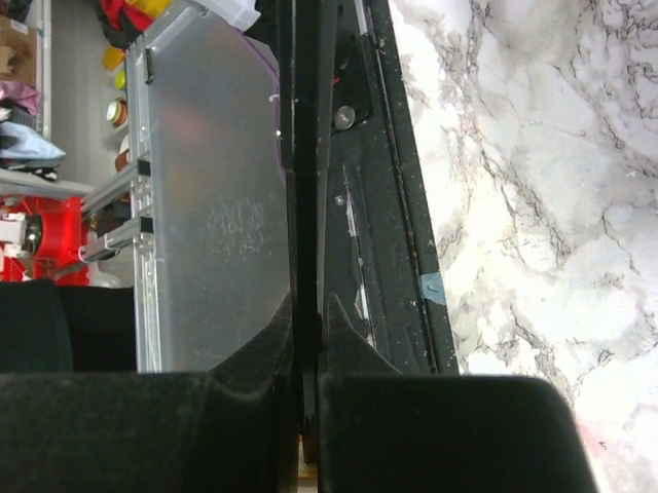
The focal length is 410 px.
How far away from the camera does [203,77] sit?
701mm

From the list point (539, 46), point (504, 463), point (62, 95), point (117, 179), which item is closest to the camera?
point (504, 463)

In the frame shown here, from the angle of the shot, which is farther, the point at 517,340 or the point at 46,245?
the point at 46,245

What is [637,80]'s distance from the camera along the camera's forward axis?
32.2 centimetres

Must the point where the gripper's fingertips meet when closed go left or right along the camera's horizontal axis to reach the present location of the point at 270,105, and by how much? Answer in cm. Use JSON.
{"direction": "left", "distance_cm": 8.2}

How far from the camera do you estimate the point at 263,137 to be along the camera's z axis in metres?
0.59

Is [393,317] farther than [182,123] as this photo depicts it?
No

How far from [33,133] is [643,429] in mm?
2100

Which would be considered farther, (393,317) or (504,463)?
(393,317)

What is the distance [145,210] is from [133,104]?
24.7 centimetres

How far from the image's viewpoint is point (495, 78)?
1.287 feet

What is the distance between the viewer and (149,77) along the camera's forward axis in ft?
2.65

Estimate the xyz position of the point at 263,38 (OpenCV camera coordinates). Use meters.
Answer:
(-0.072, -0.222, 0.423)

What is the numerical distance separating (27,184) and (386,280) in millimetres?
1776

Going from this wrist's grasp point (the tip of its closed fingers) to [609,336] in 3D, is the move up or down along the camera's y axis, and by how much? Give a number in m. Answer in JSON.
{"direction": "down", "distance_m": 0.051}

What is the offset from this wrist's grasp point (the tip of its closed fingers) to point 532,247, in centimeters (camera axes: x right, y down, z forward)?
(18.6, -2.1, 21.1)

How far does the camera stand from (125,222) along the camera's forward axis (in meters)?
0.83

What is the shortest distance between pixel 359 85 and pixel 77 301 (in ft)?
3.16

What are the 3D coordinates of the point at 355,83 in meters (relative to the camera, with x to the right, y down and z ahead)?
(0.029, -0.201, 0.490)

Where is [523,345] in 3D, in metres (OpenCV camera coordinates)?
(0.171, 0.087, 0.358)

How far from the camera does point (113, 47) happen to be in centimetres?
235.2

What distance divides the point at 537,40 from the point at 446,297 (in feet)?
0.84

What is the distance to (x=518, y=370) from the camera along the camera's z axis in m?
0.36

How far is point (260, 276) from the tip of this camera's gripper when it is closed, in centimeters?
43.3

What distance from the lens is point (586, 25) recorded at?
13.65 inches

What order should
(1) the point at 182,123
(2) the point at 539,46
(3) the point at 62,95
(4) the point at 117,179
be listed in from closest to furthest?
(2) the point at 539,46
(1) the point at 182,123
(4) the point at 117,179
(3) the point at 62,95

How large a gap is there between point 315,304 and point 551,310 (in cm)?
32.0
